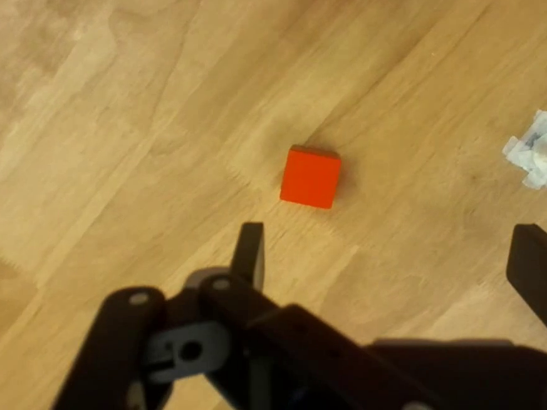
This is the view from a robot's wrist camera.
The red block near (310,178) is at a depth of 279 mm.
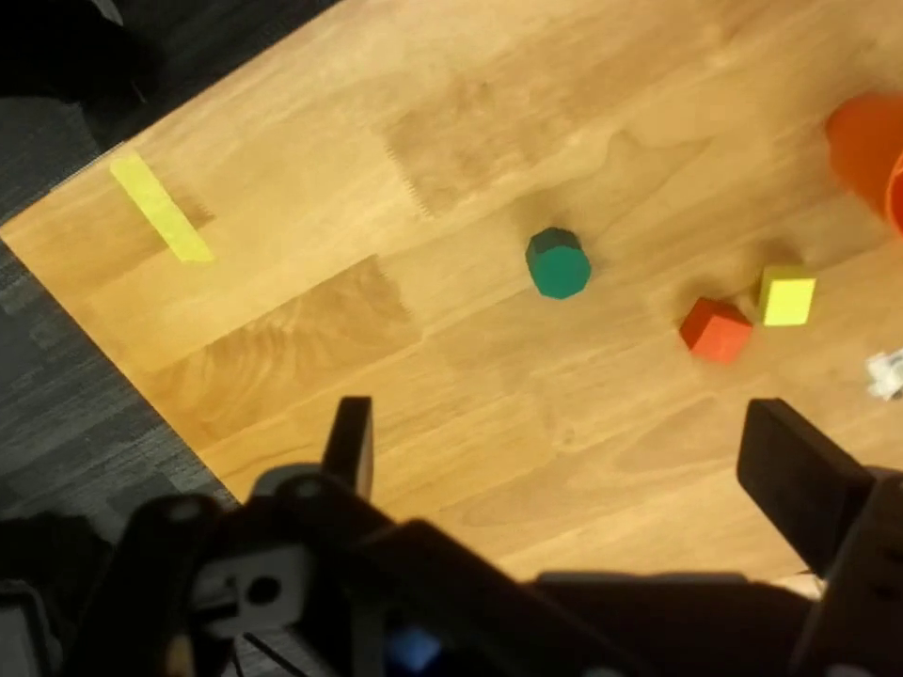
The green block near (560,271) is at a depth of 452 mm.
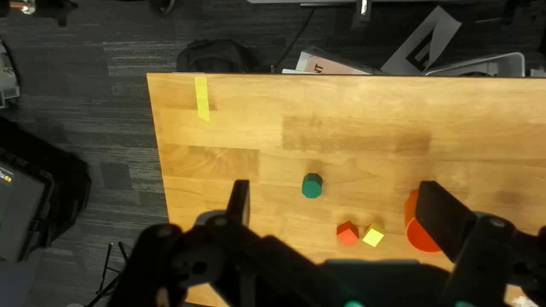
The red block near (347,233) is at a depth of 628 mm.
